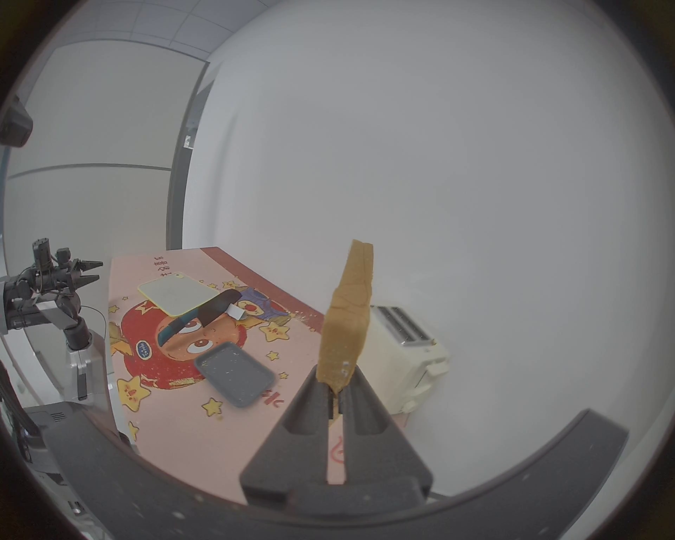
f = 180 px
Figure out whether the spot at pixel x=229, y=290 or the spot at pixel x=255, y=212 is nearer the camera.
The spot at pixel x=229, y=290.
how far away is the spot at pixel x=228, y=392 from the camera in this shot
0.273 metres.
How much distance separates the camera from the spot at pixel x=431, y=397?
0.458 metres.
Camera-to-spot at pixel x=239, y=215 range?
0.823 metres.
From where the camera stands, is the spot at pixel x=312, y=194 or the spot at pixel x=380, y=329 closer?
The spot at pixel x=380, y=329.
